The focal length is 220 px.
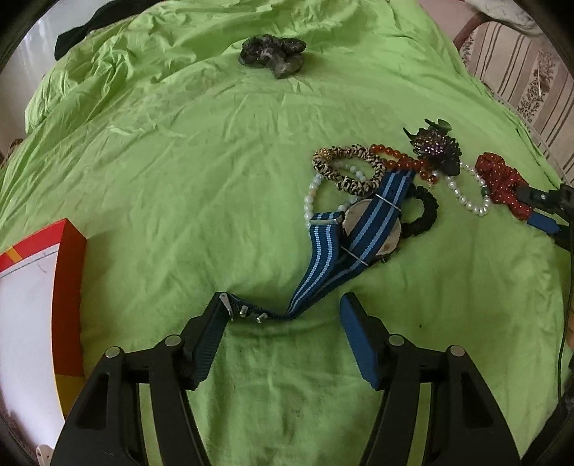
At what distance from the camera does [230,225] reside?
132mm

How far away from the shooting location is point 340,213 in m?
0.13

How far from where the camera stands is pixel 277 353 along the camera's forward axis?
0.10 meters

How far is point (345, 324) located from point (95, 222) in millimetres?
200

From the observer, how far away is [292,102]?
0.20 m

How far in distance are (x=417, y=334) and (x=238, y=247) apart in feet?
0.39

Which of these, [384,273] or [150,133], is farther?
[150,133]

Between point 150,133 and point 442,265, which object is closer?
point 442,265

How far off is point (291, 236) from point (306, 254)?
0.55 inches

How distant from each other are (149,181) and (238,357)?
14.8cm

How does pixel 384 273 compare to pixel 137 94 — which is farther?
pixel 137 94

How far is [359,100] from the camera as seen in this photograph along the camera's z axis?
8.67 inches

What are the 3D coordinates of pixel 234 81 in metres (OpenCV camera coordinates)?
(-0.069, -0.214, 0.238)

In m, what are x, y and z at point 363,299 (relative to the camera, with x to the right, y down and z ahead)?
(0.044, 0.034, 0.115)

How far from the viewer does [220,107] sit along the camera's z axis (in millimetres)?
201

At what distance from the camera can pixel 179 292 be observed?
0.11 m

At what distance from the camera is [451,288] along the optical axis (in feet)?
0.38

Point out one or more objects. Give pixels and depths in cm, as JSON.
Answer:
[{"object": "green sheet", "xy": [179, 179], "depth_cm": 15.0}, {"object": "watch", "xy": [373, 225], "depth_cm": 12.5}, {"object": "grey-green scrunchie", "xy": [276, 53], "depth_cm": 21.8}, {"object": "animal-print scrunchie", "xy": [348, 168], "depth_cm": 15.9}, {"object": "black scrunchie", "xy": [427, 213], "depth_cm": 14.0}]
